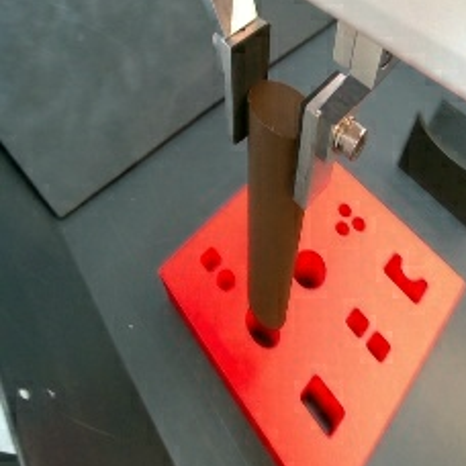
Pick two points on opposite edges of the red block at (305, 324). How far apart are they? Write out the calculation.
True size ≈ 22.8 cm
Edges: (234, 396), (403, 227)
Apparent size = √((403 - 234)² + (396 - 227)²) = 239 px
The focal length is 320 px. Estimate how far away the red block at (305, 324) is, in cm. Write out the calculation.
Distance from the camera = focal length · true size / apparent size = 320 · 22.8 / 239 = 30.5 cm
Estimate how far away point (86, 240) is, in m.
0.409
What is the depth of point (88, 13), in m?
0.412
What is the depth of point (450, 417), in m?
0.319
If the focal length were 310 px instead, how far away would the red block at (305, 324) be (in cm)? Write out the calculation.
Distance from the camera = focal length · true size / apparent size = 310 · 22.8 / 239 = 29.6 cm
